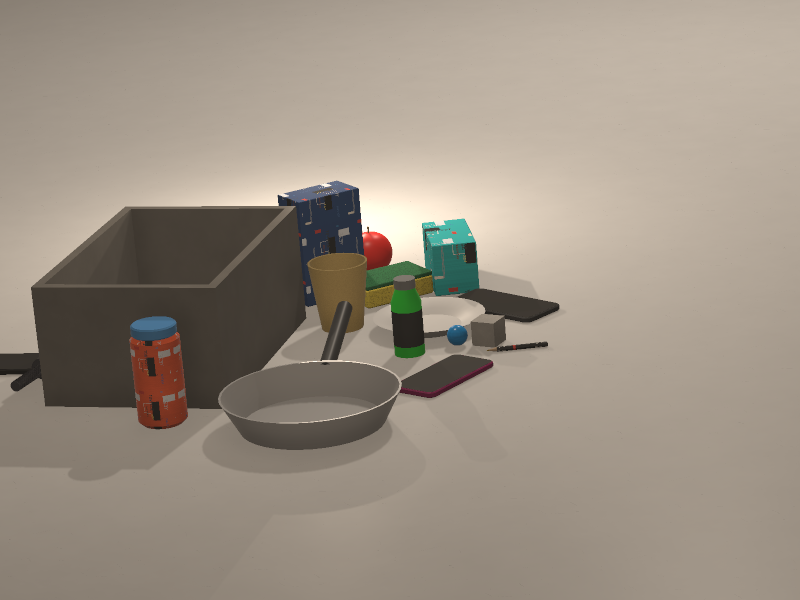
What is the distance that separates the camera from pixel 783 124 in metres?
5.109

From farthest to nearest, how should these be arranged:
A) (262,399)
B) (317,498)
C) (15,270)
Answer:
(15,270)
(262,399)
(317,498)

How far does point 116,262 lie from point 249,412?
440 millimetres

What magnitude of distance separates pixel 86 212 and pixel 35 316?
973 millimetres

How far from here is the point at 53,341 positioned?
396.3 centimetres

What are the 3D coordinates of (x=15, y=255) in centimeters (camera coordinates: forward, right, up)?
(470.4, -61.4, 7.1)

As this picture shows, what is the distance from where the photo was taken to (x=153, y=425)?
3.869 meters

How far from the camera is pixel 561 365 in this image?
3994 millimetres

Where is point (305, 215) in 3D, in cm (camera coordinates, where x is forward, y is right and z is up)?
(429.0, -13.8, 12.3)

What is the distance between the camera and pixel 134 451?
3802 millimetres

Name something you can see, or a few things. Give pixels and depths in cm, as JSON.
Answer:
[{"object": "box", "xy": [451, 256], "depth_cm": 431.4}, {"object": "jar", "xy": [158, 372], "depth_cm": 384.5}]

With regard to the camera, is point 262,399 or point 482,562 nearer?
point 482,562

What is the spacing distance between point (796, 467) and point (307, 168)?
5.545 ft

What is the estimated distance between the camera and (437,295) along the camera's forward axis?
4329mm

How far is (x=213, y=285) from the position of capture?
12.759 ft

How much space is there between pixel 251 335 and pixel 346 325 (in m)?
0.132

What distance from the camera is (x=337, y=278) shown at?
416.1 centimetres

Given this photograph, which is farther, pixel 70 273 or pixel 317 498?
pixel 70 273
